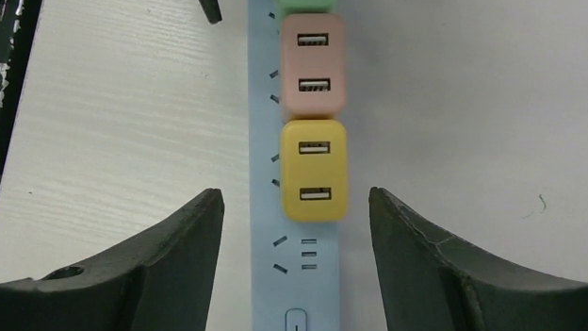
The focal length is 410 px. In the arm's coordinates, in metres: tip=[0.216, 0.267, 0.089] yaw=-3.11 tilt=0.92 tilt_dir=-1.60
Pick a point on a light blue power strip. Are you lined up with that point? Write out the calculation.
Light blue power strip: at (293, 247)
Where the gripper would land if lowered straight down: (292, 193)
Gap right in the picture ≈ 0.003 m
Gap up in the picture ≈ -0.030 m
Picture right, in the arm's axes = (cos(yaw), sin(yaw)) = (cos(-3.11), sin(-3.11)) = (-1.000, -0.032)
Picture up, in the arm's axes = (-sin(yaw), cos(yaw)) = (0.032, -1.000)
Move = gap right * picture right + gap up * picture up = 0.003 * (-1.000, -0.032) + (-0.030) * (0.032, -1.000) = (-0.004, 0.030) m
Target = tip + move = (0.216, 0.267) + (-0.004, 0.030) = (0.212, 0.297) m
Length of the move = sqrt((-0.004)^2 + 0.030^2) = 0.030 m
Lined up (within 0.02 m)? 0.030 >= 0.02, so no
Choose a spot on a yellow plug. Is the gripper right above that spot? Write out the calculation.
Yellow plug: at (313, 152)
Where the gripper would land if lowered straight down: (292, 193)
Gap right in the picture ≈ 0.008 m
Gap up in the picture ≈ 0.017 m
Picture right, in the arm's axes = (cos(yaw), sin(yaw)) = (cos(-3.11), sin(-3.11)) = (-1.000, -0.032)
Picture up, in the arm's axes = (-sin(yaw), cos(yaw)) = (0.032, -1.000)
Move = gap right * picture right + gap up * picture up = 0.008 * (-1.000, -0.032) + 0.017 * (0.032, -1.000) = (-0.007, -0.017) m
Target = tip + move = (0.216, 0.267) + (-0.007, -0.017) = (0.209, 0.250) m
Length of the move = sqrt((-0.007)^2 + (-0.017)^2) = 0.018 m
Lined up (within 0.02 m)? 0.018 < 0.02, so yes
